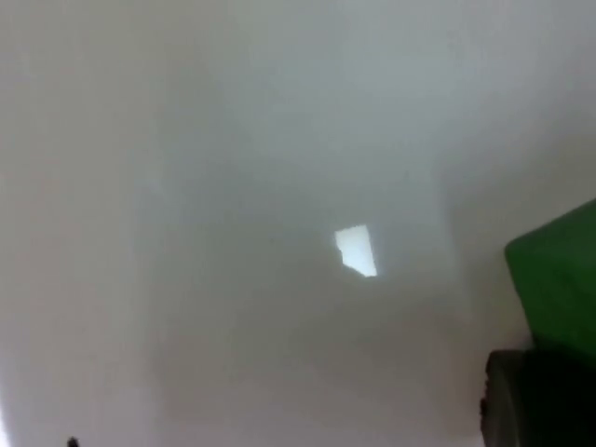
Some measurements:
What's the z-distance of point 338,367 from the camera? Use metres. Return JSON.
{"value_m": 0.125}

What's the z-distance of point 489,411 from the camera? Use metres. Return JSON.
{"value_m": 0.118}

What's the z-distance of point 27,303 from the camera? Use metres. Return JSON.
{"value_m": 0.112}

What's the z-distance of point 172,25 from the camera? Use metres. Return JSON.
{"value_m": 0.113}

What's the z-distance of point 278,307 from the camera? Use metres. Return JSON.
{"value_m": 0.121}

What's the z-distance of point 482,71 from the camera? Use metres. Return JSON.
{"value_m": 0.128}

